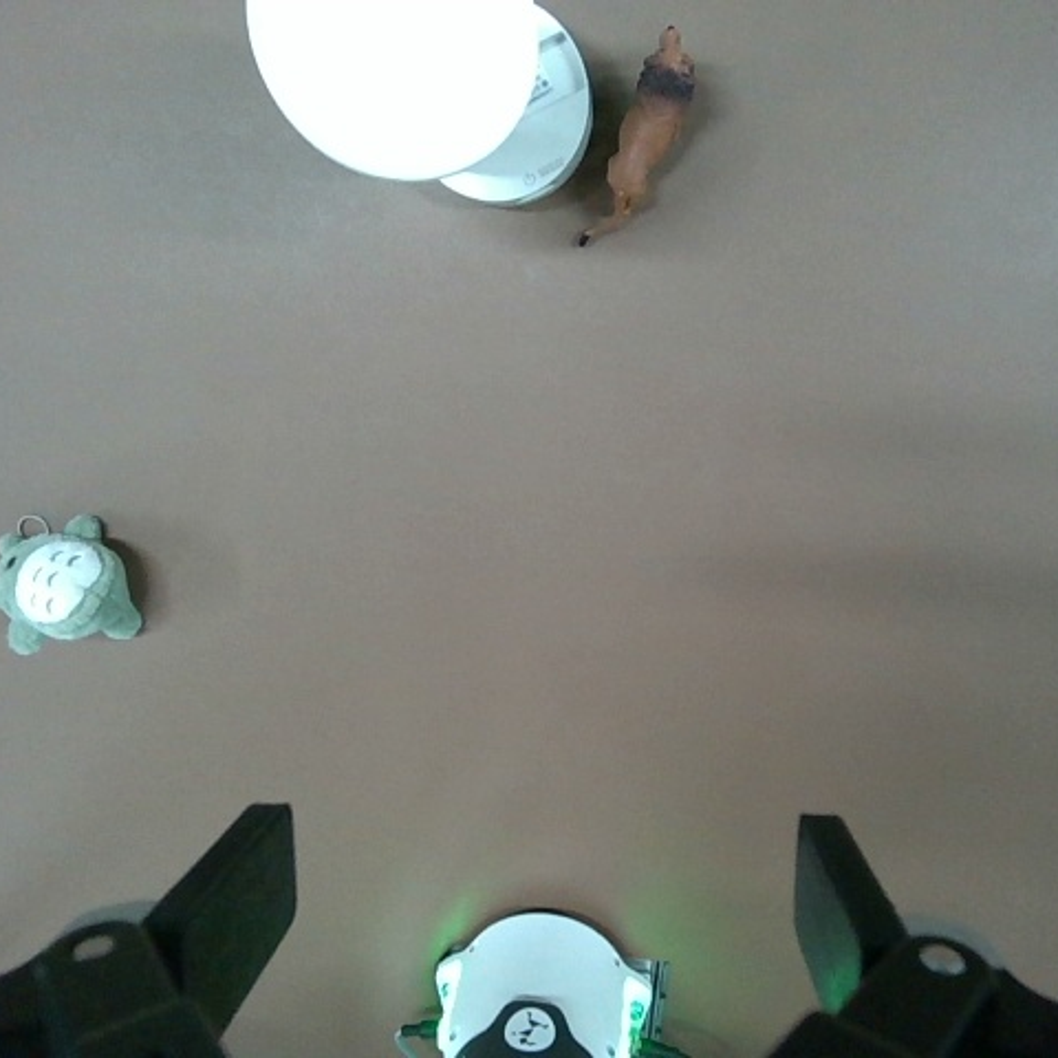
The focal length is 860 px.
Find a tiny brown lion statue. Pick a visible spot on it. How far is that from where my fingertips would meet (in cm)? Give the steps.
Where the fingertips would meet: pixel (546, 861), depth ≈ 16.4 cm
Tiny brown lion statue: pixel (649, 131), depth ≈ 50.8 cm
Ahead = object depth − fingertip depth = 50.8 − 16.4 = 34.4 cm
Right of the fingertips ≈ 4.0 cm
Down from the fingertips ≈ -30.5 cm
Straight-line distance = √(ahead² + right² + down²) = √(34.4² + 4.0² + (-30.5)²) = 46.1 cm
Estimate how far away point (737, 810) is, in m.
0.70
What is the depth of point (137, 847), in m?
0.74
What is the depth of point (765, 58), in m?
0.54
